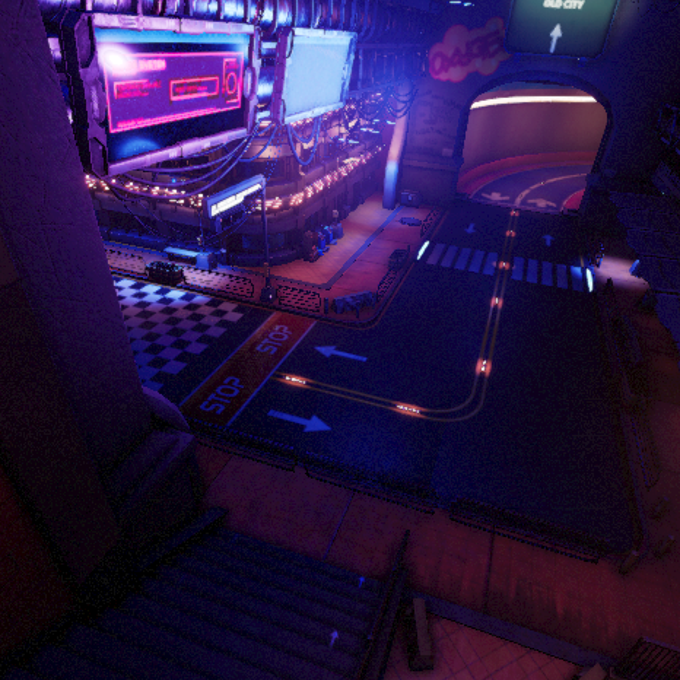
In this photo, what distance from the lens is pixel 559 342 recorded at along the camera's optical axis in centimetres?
2645

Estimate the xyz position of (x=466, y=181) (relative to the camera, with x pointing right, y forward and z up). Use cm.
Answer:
(1502, 5579, 1848)

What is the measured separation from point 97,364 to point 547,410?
18698mm

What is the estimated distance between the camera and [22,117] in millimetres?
8001

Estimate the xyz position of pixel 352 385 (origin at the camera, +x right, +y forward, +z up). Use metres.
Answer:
(0.64, 22.34, -2.27)

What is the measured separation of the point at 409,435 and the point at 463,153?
4335 cm

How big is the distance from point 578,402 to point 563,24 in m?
31.8

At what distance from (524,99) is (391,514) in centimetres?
6278

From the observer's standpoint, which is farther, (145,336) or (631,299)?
(631,299)

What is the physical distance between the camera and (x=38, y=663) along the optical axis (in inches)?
346

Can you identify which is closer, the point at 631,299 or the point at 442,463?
the point at 442,463

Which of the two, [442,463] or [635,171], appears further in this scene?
[635,171]

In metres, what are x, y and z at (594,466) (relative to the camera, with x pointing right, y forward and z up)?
(10.44, 18.32, -5.19)

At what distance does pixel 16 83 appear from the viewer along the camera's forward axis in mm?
7825

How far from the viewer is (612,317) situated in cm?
2807

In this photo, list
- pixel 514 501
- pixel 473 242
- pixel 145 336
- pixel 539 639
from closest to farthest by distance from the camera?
pixel 539 639, pixel 514 501, pixel 145 336, pixel 473 242

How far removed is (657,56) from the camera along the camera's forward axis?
36294 millimetres

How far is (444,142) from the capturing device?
44.7 meters

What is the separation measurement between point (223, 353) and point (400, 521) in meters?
13.0

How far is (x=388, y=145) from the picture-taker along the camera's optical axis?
159 ft

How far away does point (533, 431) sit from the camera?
65.6 ft

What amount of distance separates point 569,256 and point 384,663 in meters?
35.1

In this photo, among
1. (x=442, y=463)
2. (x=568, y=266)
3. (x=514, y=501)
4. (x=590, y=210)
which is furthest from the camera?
(x=590, y=210)
